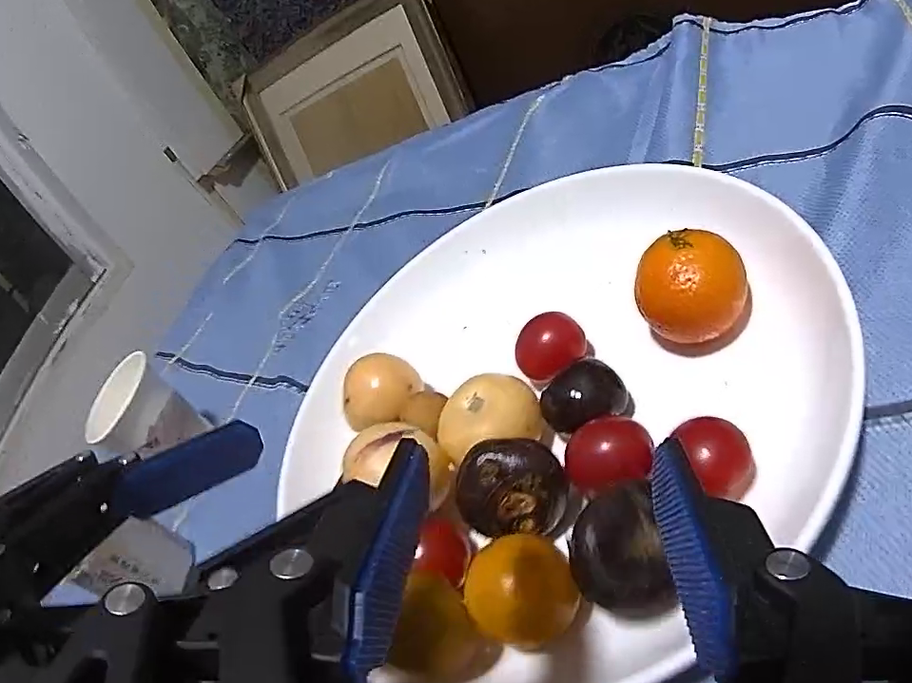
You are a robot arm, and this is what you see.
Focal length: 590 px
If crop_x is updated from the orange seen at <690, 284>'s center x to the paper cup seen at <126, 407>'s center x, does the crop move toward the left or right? left
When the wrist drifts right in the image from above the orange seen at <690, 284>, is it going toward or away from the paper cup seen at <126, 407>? away from
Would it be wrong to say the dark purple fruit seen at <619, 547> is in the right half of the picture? no
